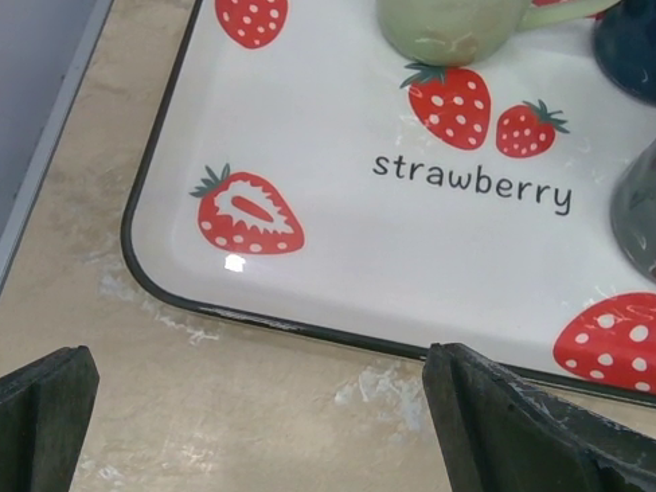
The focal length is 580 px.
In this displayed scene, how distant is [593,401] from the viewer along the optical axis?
11.12 inches

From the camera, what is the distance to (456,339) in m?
0.293

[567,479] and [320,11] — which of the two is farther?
[320,11]

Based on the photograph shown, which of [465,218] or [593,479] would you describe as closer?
[593,479]

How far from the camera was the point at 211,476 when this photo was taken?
270 mm

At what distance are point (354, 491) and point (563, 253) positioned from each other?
16.2 centimetres

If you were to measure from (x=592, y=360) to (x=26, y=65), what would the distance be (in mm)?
362

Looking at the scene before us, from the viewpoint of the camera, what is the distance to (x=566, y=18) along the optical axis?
0.324 m

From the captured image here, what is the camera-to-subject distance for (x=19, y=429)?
0.104 metres

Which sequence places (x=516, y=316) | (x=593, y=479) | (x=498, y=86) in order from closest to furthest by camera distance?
(x=593, y=479), (x=516, y=316), (x=498, y=86)

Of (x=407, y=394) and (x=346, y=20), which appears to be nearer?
(x=407, y=394)

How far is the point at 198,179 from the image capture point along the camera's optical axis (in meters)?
0.318

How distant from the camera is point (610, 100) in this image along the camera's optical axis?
13.43 inches

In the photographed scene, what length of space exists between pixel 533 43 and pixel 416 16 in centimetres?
8.7

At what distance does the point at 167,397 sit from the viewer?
282 mm

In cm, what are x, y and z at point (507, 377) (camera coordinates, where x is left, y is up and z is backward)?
(-3.6, -2.6, -11.7)

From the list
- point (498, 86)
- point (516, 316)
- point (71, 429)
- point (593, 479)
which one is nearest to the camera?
point (593, 479)

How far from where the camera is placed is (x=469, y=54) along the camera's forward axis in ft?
1.087

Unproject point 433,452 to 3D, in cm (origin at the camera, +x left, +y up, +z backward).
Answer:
(-5.0, -9.9, -27.7)

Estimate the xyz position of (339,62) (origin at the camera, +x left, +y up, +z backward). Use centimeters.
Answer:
(-0.6, 10.8, -34.6)

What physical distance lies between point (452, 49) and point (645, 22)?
0.314 ft

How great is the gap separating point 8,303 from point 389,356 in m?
0.202

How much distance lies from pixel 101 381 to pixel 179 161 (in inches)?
4.91
